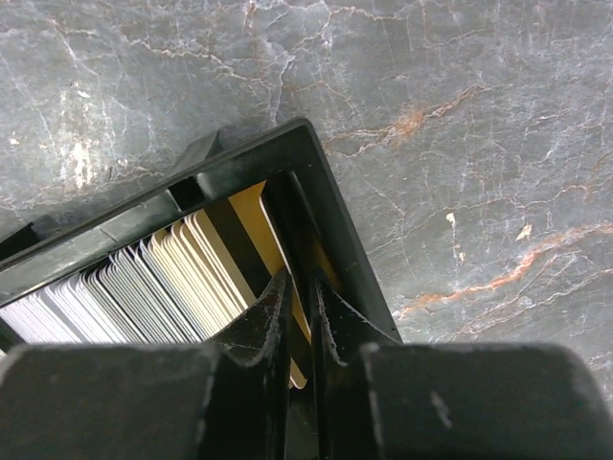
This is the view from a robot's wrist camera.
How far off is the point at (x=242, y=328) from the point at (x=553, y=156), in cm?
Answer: 19.1 cm
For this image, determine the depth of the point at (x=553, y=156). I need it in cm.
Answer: 19.5 cm
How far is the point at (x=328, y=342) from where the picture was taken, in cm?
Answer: 7.7 cm
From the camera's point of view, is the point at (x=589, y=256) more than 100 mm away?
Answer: Yes
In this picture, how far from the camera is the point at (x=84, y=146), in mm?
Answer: 156 mm
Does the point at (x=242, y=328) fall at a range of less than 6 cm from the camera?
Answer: No
